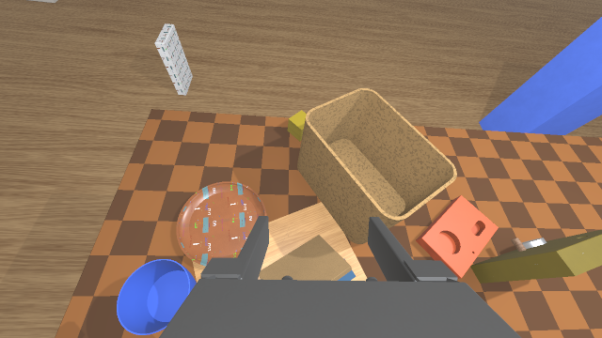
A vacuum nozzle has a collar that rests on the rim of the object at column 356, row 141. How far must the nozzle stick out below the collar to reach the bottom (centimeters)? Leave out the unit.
14.1
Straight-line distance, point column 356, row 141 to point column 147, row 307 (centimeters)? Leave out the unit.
46.7
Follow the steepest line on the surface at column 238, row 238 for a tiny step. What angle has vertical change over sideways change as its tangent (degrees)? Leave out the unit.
0
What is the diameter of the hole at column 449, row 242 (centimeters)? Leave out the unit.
4.2
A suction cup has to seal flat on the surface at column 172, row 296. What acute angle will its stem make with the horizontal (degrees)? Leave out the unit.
90
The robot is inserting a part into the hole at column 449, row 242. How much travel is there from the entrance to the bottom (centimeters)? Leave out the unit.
1.3
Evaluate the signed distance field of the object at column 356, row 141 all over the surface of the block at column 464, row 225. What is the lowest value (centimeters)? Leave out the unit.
4.7
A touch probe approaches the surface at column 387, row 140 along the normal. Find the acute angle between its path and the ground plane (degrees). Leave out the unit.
0
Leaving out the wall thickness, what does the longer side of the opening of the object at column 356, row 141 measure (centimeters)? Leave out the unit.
20.2
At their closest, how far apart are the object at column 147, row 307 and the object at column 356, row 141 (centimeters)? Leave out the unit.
24.0
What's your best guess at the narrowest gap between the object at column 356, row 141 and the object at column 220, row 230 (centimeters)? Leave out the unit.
9.7
